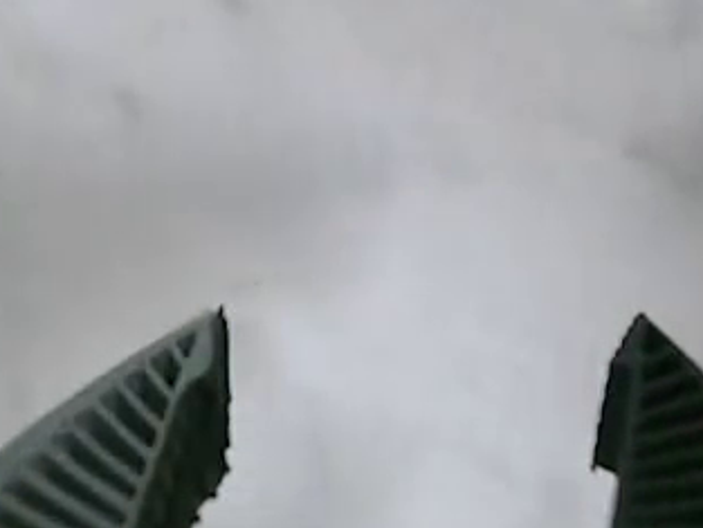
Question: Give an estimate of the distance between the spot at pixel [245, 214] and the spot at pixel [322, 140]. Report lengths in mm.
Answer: About 19 mm.

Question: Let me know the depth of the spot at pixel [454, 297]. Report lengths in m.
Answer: About 0.179 m.

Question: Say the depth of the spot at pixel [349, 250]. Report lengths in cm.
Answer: About 17.9 cm.

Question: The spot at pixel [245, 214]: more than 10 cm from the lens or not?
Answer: Yes.

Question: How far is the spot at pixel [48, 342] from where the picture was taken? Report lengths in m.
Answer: About 0.185 m.

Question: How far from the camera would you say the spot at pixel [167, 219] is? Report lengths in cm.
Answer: About 18.0 cm.

